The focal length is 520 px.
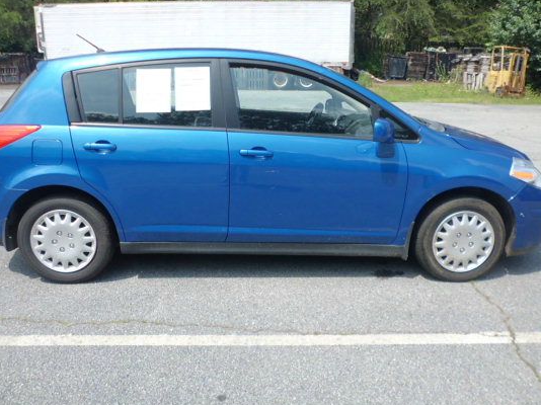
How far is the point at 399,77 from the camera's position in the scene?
102 feet

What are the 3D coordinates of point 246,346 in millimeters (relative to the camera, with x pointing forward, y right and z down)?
(3127, -145, 874)

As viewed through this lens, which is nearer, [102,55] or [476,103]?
[102,55]

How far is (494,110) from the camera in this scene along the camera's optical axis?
1728 centimetres

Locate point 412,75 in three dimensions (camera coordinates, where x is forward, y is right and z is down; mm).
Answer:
(30832, 8380, -7489)

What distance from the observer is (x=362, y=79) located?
26.5 metres

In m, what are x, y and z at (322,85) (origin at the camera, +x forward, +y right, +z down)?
(3.90, 0.39, -0.88)

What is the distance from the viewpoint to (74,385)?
8.95ft

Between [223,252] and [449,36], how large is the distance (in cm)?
3547

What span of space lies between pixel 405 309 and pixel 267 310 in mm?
961

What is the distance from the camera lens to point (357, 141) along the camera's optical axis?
3.81 m

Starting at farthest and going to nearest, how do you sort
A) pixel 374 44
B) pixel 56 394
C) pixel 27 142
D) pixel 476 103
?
pixel 374 44 → pixel 476 103 → pixel 27 142 → pixel 56 394

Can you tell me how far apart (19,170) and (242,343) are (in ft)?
6.78

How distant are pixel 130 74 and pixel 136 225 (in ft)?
3.71

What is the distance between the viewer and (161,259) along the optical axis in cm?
448

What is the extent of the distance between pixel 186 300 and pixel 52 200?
1.25m

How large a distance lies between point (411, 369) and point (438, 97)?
19.8 m

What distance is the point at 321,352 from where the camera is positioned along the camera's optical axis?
3.08 metres

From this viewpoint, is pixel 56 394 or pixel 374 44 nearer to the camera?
pixel 56 394

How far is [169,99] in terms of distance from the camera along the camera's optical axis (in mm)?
3832

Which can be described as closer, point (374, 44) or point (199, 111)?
point (199, 111)

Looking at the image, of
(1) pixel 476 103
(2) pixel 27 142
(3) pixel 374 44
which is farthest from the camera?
(3) pixel 374 44

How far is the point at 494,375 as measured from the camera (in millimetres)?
2881
